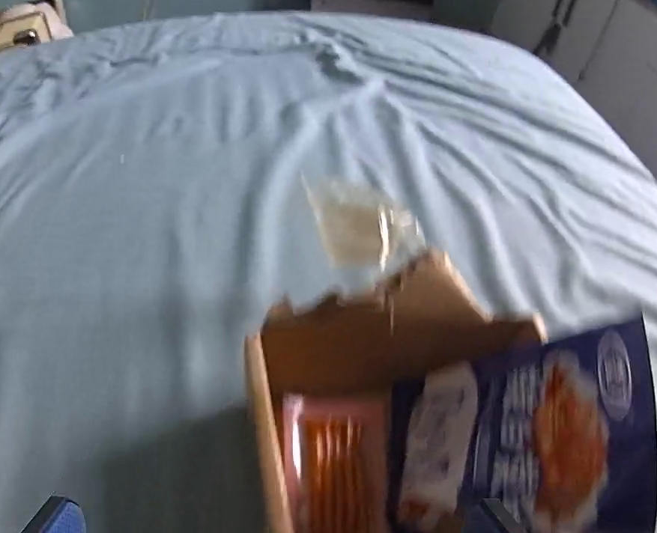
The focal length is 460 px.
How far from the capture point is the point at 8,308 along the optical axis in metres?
0.298

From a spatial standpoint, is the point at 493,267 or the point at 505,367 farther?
the point at 493,267

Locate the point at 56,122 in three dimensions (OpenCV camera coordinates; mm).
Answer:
(-315, -191, 474)

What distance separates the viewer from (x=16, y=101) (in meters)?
0.515

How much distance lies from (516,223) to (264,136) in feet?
0.898

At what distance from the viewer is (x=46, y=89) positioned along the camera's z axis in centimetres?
53.5

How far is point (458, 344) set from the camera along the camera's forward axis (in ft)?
0.913

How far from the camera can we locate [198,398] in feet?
0.914

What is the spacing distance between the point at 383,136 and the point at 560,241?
0.220 meters

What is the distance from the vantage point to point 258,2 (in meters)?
1.530

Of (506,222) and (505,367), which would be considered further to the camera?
(506,222)

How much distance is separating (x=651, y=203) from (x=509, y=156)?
0.809 feet

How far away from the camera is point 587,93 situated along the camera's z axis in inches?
50.24

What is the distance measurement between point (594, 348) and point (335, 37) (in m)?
0.667

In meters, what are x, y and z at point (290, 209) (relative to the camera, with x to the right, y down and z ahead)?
(-0.033, -0.050, 0.406)

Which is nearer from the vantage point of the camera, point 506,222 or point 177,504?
point 177,504

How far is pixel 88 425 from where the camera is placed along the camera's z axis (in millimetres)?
252

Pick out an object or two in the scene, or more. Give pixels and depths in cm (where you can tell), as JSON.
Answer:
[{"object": "pink-and-orange packet", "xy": [333, 477], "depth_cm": 25.4}, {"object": "clear wrapper", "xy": [356, 223]}, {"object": "blue snack bag", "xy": [528, 440], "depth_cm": 19.7}, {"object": "light blue bedsheet", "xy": [56, 305], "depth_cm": 30.7}, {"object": "open cardboard box", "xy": [273, 455], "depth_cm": 18.7}]
